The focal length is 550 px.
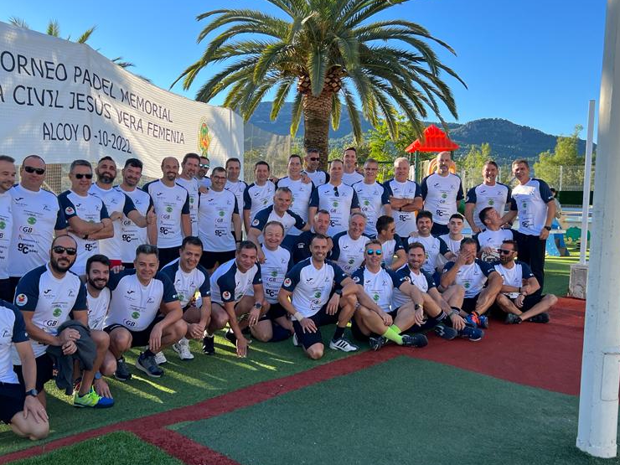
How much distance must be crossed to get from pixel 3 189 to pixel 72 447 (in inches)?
85.9

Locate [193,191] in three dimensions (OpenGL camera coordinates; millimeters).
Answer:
(-1372, 484, -6475)

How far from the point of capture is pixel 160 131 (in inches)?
295

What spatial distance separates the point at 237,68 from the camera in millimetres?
12655

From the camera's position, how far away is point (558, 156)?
63302mm

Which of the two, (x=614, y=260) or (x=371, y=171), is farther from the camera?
(x=371, y=171)

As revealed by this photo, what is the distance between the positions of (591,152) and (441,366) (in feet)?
17.3

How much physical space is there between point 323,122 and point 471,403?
30.6 feet

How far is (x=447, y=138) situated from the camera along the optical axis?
706 inches

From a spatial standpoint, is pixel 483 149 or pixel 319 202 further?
pixel 483 149

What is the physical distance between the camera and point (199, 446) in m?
3.38

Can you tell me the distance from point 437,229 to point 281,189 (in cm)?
238

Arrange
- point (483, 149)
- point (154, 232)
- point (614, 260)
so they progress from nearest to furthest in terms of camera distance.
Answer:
point (614, 260) < point (154, 232) < point (483, 149)

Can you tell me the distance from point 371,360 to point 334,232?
2059 mm

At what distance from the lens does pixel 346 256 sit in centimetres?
654

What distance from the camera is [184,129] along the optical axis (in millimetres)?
8120

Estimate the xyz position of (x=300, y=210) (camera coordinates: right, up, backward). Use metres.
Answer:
(-0.13, 0.28, -7.10)

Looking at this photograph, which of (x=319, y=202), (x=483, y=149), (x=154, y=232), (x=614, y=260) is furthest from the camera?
(x=483, y=149)

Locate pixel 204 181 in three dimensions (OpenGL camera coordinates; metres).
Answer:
(-1.29, 0.62, -6.70)

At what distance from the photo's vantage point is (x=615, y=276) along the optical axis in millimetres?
3217

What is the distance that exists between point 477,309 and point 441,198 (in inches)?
61.9

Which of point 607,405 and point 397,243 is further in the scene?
point 397,243

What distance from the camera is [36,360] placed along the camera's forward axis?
3933 millimetres
